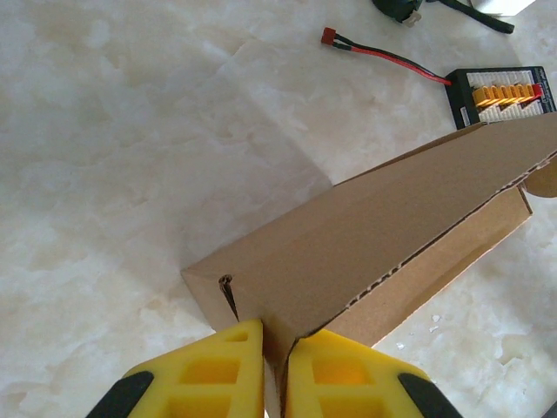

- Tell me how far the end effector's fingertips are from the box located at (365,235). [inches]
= 1.6
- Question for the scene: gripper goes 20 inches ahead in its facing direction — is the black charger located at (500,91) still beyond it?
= nope
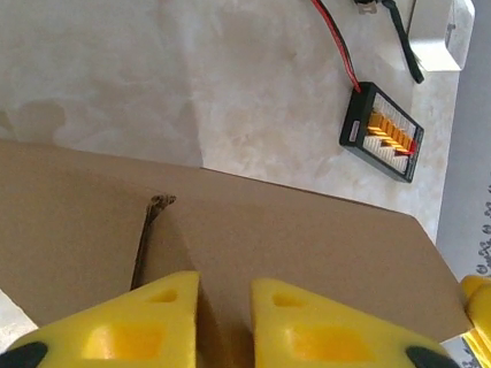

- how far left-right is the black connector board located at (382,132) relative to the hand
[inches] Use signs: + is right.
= 6.1
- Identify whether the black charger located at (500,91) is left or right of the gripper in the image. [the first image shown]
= right
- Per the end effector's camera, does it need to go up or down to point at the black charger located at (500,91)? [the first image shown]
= up
